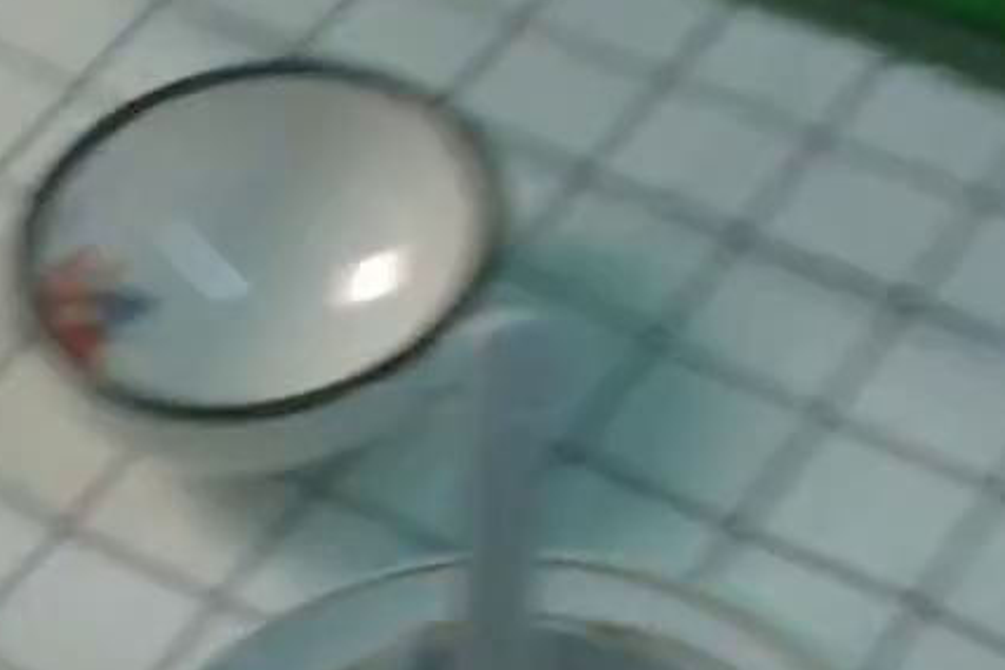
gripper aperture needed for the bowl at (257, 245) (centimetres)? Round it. approximately 12 centimetres
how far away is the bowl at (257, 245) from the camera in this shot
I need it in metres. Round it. approximately 0.53 metres
